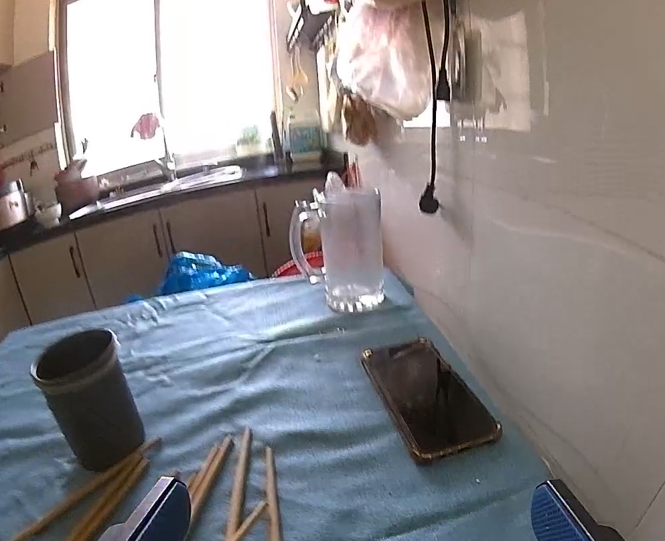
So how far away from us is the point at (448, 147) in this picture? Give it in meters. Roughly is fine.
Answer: 0.67 m
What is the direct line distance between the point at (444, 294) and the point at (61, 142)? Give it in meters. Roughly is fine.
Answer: 2.06 m
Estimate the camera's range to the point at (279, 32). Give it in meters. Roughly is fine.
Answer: 1.78 m
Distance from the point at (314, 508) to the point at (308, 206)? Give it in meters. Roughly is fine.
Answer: 0.39 m
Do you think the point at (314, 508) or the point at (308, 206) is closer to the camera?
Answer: the point at (314, 508)
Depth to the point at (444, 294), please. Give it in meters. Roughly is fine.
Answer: 0.77 m
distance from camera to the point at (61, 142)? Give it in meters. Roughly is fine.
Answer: 1.75 m
